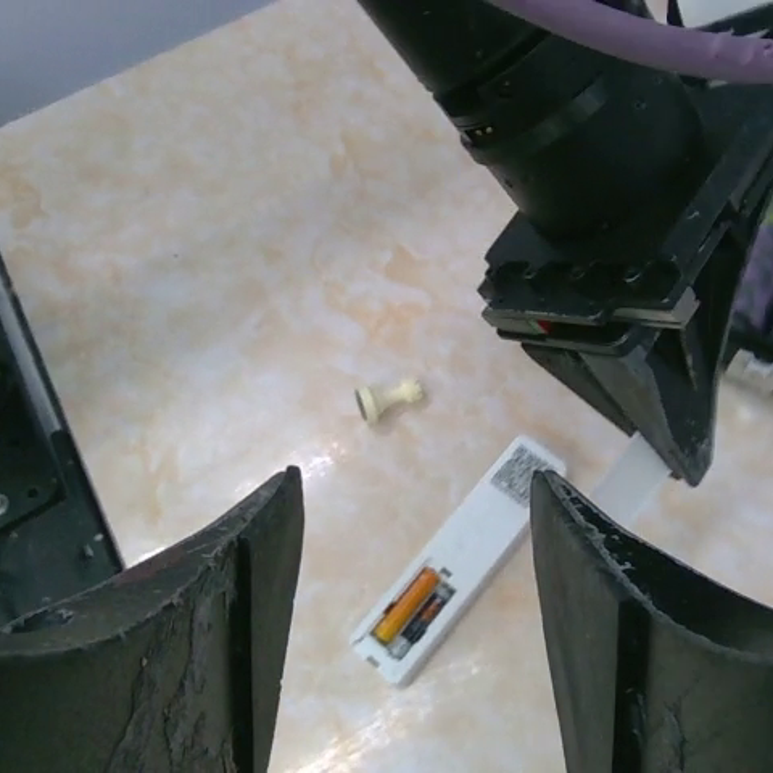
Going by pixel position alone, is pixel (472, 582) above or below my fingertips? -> Below
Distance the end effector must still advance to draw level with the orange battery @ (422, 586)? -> Approx. 7.7 cm
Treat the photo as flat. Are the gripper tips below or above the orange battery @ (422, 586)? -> Above
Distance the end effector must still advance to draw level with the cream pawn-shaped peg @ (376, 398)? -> Approx. 18.9 cm
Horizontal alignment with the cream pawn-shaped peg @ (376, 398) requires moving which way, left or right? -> Left
